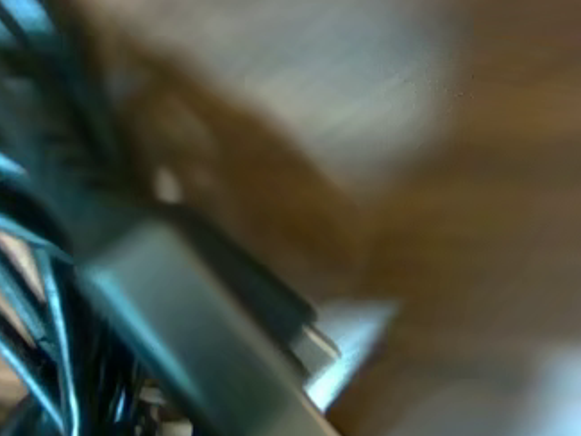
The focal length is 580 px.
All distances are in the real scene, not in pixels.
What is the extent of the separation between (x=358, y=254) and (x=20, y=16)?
2.25 inches

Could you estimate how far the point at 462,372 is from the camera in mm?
83

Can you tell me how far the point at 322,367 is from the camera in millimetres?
86

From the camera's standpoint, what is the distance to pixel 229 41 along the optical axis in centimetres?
7.3

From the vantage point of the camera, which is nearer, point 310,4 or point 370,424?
point 310,4

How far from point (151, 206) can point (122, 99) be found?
1.5 cm

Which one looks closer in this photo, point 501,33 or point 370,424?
point 501,33

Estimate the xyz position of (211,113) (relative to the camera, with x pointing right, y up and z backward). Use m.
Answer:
(-0.011, 0.014, -0.077)

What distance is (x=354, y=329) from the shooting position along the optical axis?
85mm

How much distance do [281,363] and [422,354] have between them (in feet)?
0.072

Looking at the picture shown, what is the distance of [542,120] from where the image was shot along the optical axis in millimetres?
67

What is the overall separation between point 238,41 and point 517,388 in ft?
0.196

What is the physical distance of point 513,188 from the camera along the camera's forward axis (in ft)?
0.234

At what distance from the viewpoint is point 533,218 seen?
0.072 m

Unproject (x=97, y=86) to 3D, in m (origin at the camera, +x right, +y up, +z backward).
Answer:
(-0.027, 0.018, -0.079)

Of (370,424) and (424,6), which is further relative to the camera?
(370,424)

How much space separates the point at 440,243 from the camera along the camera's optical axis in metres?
0.076

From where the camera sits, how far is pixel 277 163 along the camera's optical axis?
0.254 feet

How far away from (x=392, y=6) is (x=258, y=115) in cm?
2.1

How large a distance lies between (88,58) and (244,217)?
30 millimetres

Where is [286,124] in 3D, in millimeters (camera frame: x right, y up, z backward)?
(-1, 12, -75)
